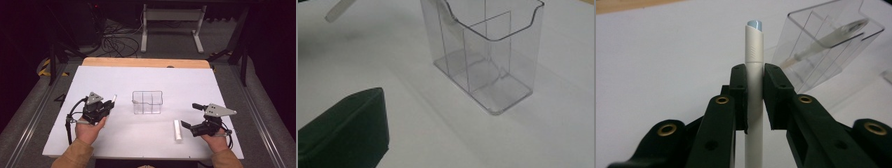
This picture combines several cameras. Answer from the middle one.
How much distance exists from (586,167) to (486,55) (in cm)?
12.3

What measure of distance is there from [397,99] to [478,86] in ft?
0.31

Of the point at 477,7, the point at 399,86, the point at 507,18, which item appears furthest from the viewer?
the point at 399,86

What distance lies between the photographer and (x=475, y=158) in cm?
21.3

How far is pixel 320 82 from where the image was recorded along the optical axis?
327mm

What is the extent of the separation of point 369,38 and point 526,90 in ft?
0.85

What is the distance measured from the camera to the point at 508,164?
0.20 metres

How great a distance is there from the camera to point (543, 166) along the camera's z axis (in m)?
0.20

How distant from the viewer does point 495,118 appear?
0.24m

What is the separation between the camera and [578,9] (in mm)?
408

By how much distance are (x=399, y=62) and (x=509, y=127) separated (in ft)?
0.57

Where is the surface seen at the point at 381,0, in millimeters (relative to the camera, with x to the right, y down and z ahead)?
(-126, -168, 521)

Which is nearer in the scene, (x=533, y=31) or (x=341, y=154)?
(x=341, y=154)

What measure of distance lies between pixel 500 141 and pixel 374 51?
231 millimetres

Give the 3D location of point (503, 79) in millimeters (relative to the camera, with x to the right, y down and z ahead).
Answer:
(53, -4, 224)

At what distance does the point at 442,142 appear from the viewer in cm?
23.2

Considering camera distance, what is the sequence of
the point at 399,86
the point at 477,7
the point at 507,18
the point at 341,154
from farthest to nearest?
the point at 399,86
the point at 477,7
the point at 507,18
the point at 341,154

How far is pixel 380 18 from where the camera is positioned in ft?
1.50

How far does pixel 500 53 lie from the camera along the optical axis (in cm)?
20.3

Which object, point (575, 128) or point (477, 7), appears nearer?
point (575, 128)

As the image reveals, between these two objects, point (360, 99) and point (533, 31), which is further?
point (533, 31)

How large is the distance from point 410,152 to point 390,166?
0.063 ft

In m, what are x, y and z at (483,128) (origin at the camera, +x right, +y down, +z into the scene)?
(0.037, 0.042, 0.237)
